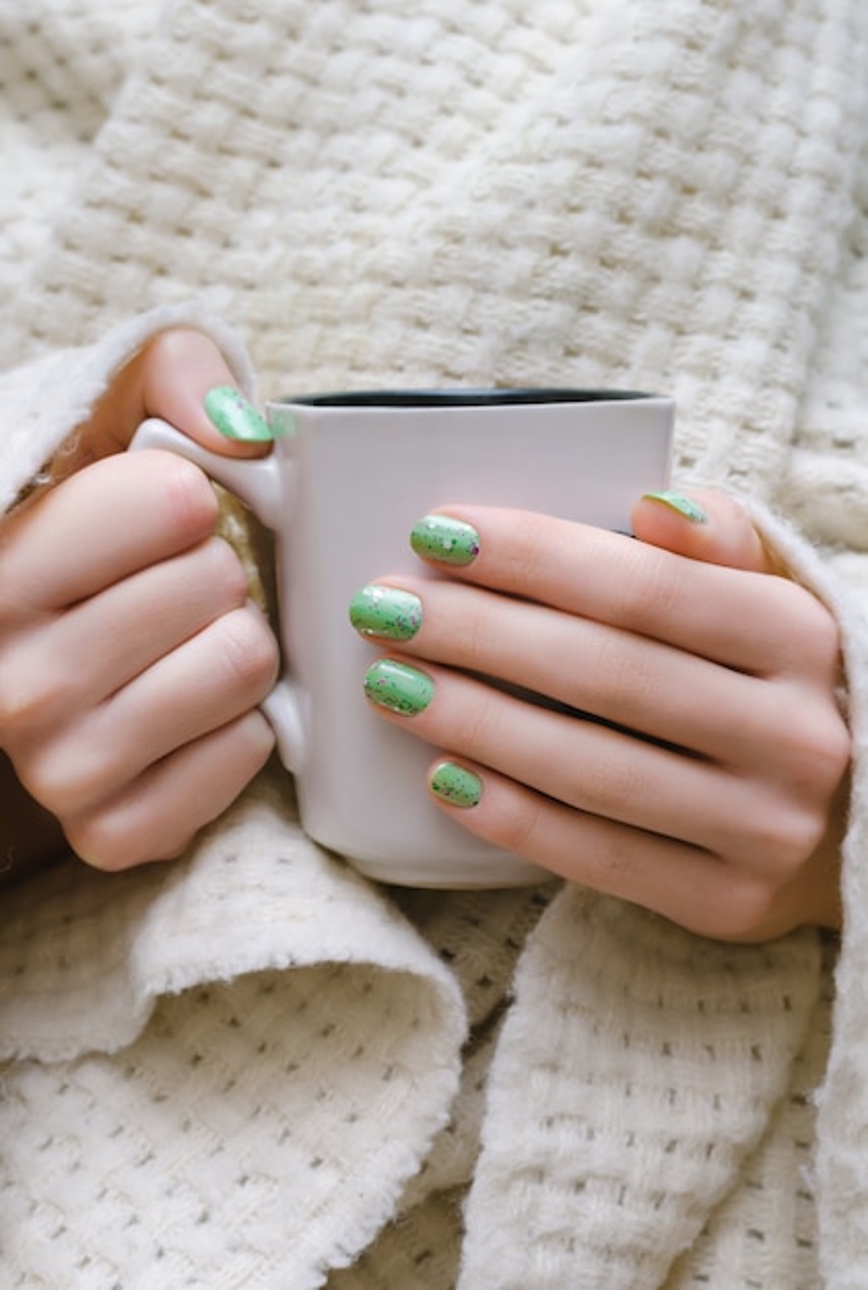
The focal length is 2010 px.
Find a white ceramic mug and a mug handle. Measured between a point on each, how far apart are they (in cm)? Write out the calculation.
White ceramic mug: pixel (365, 534), depth ~ 42.3 cm
Mug handle: pixel (271, 516), depth ~ 45.0 cm
Offset in the image plane ~ 2.3 cm
Depth offset = 45.0 - 42.3 = 2.7 cm
Distance = sqrt(offset in the image plane**2 + depth offset**2) = sqrt(2.3**2 + 2.7**2) = 3.5 cm
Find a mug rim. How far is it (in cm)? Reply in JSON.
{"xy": [458, 398], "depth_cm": 44.6}
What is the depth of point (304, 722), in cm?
45.3
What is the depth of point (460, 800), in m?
0.431
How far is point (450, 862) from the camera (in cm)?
44.6
